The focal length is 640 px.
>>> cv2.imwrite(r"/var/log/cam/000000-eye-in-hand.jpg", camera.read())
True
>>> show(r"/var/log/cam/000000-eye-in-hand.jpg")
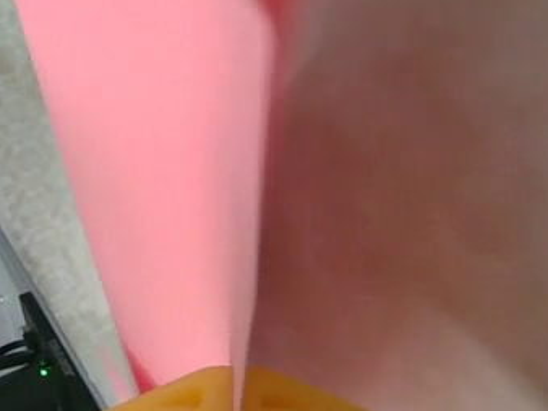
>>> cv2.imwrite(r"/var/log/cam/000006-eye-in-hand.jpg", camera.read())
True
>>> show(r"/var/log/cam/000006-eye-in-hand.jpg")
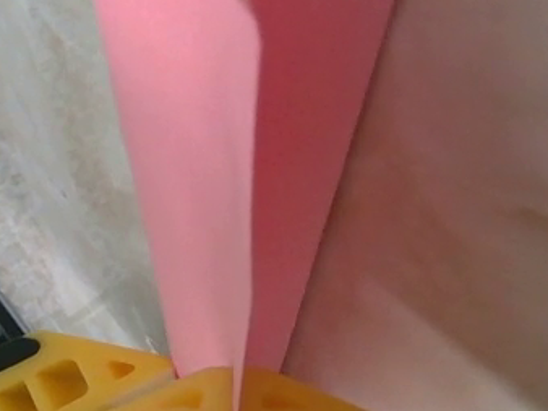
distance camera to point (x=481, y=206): 82 millimetres
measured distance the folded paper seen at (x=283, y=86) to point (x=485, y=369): 50 millimetres
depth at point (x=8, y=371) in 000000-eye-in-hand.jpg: 427 millimetres
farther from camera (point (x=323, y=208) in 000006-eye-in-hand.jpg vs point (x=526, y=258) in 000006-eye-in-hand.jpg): point (x=323, y=208) in 000006-eye-in-hand.jpg
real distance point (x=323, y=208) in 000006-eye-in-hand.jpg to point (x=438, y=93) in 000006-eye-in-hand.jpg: 31 millimetres
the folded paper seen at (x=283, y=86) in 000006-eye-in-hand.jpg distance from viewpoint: 82 millimetres
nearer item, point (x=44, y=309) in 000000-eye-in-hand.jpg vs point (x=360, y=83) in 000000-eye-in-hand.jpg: point (x=360, y=83) in 000000-eye-in-hand.jpg
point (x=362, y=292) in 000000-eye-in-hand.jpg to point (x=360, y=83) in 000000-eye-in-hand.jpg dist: 40 millimetres
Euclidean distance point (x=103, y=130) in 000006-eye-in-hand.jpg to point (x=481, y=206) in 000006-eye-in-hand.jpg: 118 millimetres
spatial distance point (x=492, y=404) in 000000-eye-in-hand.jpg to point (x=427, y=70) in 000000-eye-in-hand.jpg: 51 millimetres
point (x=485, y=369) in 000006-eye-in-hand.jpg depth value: 95 millimetres
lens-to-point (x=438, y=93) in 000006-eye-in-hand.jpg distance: 79 millimetres
